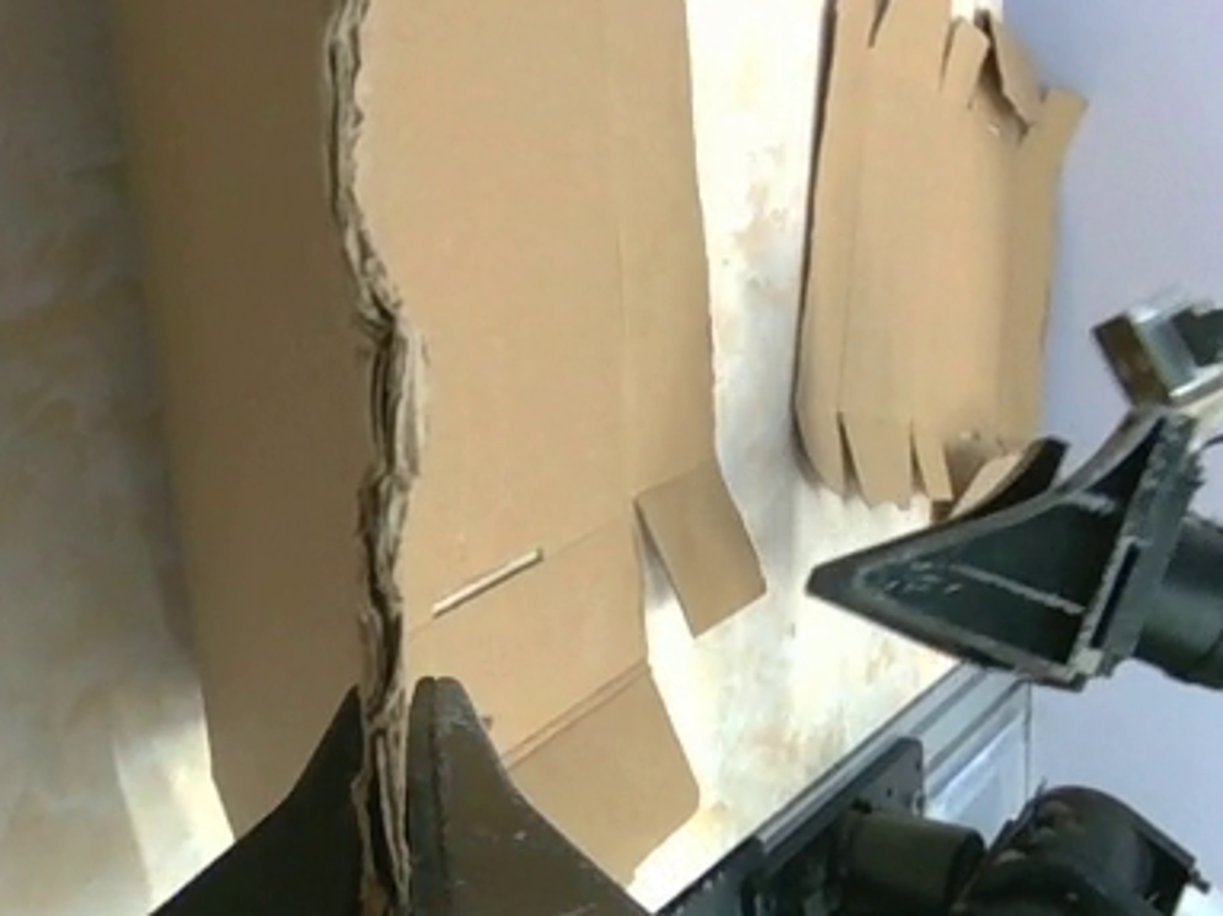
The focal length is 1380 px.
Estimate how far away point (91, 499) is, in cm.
33.3
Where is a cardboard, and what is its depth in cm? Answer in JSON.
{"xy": [946, 126], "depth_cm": 72.4}
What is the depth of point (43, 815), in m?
0.331
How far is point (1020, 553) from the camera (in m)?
0.485
